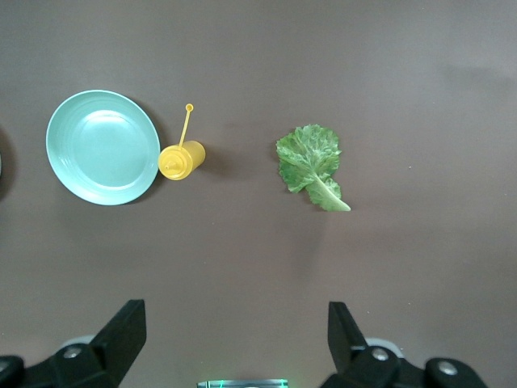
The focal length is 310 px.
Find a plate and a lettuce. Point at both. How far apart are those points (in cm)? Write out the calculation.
Plate: at (102, 143), depth ≈ 55.7 cm
Lettuce: at (308, 153), depth ≈ 55.1 cm
Offset across the image ≈ 36.7 cm
Depth offset = 55.7 - 55.1 = 0.6 cm
Distance = sqrt(offset across the image^2 + depth offset^2) = sqrt(36.7^2 + 0.6^2) = 36.7 cm
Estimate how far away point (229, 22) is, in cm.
51.8
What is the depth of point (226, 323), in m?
0.645
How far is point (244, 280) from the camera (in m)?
0.623
